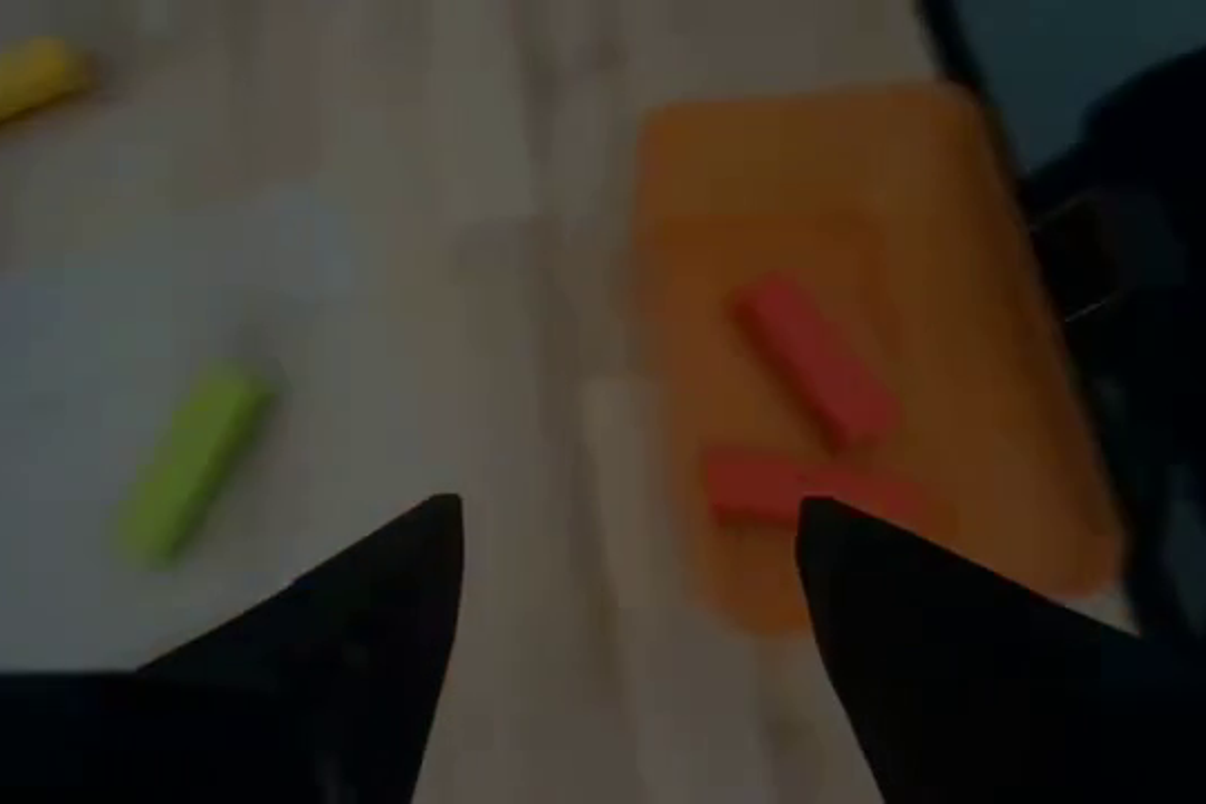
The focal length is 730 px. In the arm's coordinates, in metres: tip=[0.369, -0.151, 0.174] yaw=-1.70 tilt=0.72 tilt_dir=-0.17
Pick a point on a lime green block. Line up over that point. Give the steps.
Lime green block: at (193, 461)
Where the gripper would land: (585, 623)
Gap right in the image ≈ -0.148 m
Gap up in the image ≈ 0.058 m
Image right, in the arm's axes = (cos(yaw), sin(yaw)) = (cos(-1.70), sin(-1.70)) = (-0.129, -0.992)
Image up, in the arm's axes = (-sin(yaw), cos(yaw)) = (0.992, -0.129)
Move = gap right × image right + gap up × image up = -0.148 × (-0.129, -0.992) + 0.058 × (0.992, -0.129) = (0.077, 0.139) m
New position = tip + move = (0.369, -0.151) + (0.077, 0.139) = (0.446, -0.012) m
Distance to move = √(0.077² + 0.139²) = 0.159 m
Lined up already (within 0.02 m)? 0.159 ≥ 0.02, so no
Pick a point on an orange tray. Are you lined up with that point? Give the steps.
Orange tray: at (901, 269)
Where the gripper would land: (585, 623)
Gap right in the image ≈ 0.133 m
Gap up in the image ≈ 0.141 m
Image right, in the arm's axes = (cos(yaw), sin(yaw)) = (cos(-1.70), sin(-1.70)) = (-0.129, -0.992)
Image up, in the arm's axes = (-sin(yaw), cos(yaw)) = (0.992, -0.129)
Move = gap right × image right + gap up × image up = 0.133 × (-0.129, -0.992) + 0.141 × (0.992, -0.129) = (0.123, -0.150) m
New position = tip + move = (0.369, -0.151) + (0.123, -0.150) = (0.492, -0.301) m
Distance to move = √(0.123² + (-0.150)²) = 0.194 m
Lined up (within 0.02 m)? 0.194 ≥ 0.02, so no
